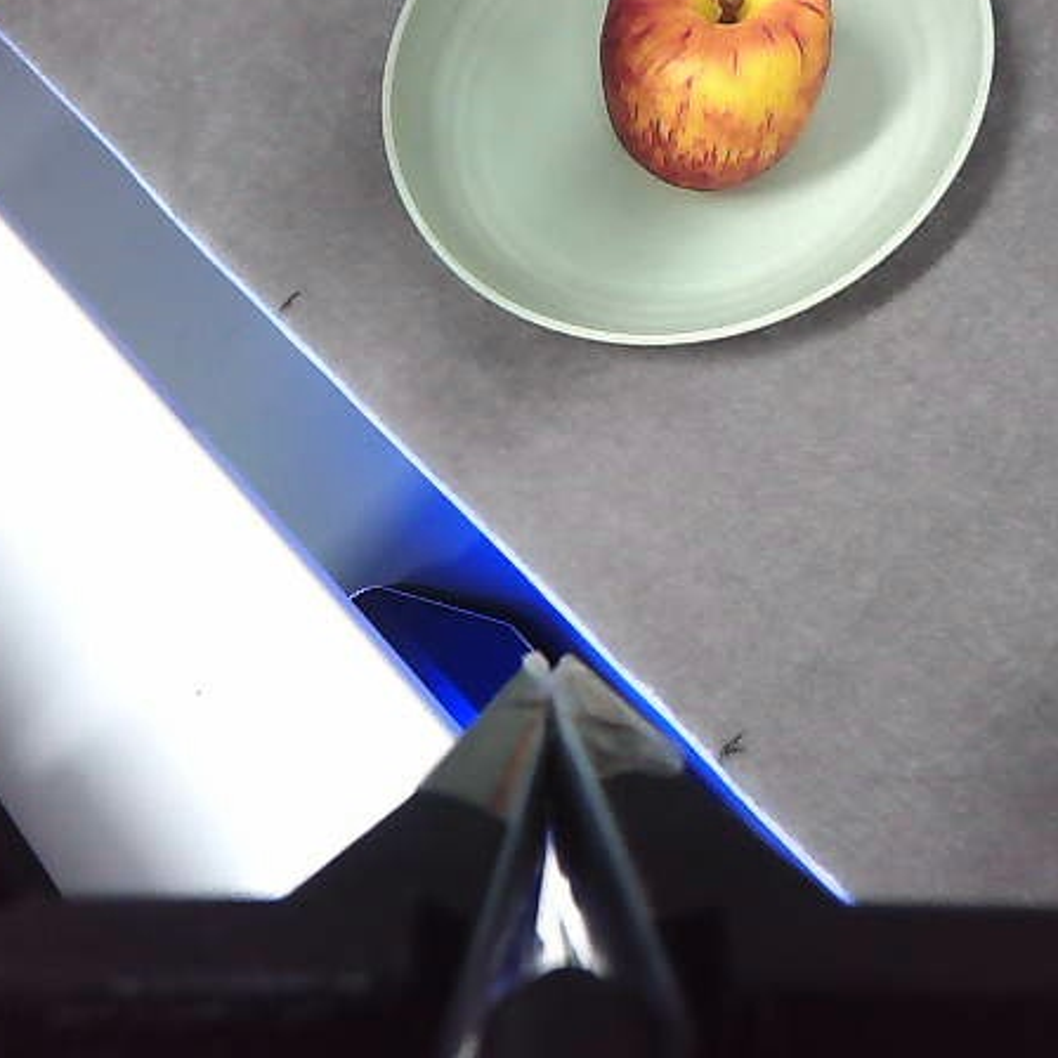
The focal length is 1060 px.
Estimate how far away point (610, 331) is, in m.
0.34
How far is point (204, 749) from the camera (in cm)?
35.8
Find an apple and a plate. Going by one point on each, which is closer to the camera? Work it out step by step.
Apple: pixel (719, 8), depth: about 30.4 cm
Plate: pixel (520, 185), depth: about 37.8 cm
Depths: 30.4 < 37.8
Closer: apple
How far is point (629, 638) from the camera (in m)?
0.33
